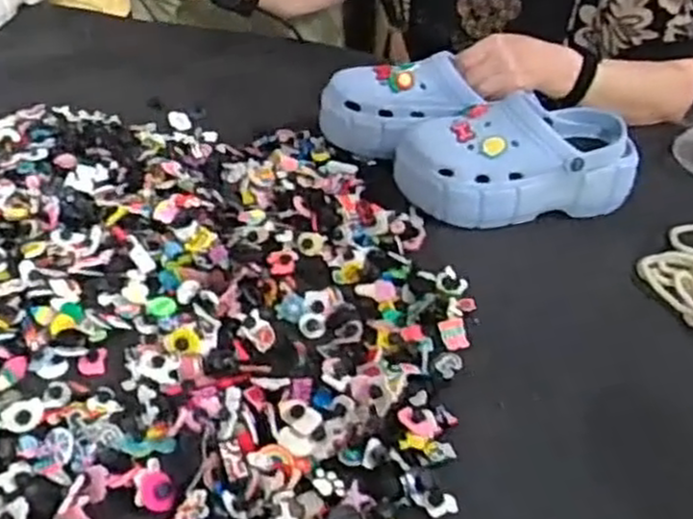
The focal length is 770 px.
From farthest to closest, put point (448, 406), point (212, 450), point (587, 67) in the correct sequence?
point (587, 67) → point (448, 406) → point (212, 450)

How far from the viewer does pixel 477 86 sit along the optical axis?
853 mm

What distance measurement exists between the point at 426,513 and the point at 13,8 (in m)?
0.964

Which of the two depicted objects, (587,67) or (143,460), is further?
(587,67)

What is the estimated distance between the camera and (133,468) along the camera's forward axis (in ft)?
1.766

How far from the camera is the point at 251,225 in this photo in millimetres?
738

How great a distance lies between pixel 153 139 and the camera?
0.849 metres

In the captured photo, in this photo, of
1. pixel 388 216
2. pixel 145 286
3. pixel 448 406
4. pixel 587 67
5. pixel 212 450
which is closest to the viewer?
pixel 212 450

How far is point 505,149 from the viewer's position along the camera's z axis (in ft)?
2.502

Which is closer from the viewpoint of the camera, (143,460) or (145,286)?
(143,460)

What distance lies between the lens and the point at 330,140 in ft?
2.858

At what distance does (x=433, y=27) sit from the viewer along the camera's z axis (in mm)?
1082

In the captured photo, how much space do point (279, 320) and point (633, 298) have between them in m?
0.326

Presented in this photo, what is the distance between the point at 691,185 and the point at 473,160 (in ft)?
0.950

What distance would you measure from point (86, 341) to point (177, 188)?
19.6 cm

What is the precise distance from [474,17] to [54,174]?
23.63 inches

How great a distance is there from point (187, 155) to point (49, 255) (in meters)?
0.192

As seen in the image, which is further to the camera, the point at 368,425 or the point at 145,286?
the point at 145,286

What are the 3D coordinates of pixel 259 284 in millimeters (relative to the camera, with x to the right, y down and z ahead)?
(-79, 22, 695)

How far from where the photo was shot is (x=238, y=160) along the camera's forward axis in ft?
2.741

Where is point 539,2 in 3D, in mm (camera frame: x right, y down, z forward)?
(251, -336, 987)

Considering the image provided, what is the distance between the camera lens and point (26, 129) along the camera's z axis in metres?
0.827

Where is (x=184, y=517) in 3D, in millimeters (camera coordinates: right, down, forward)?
(-108, 170, 515)
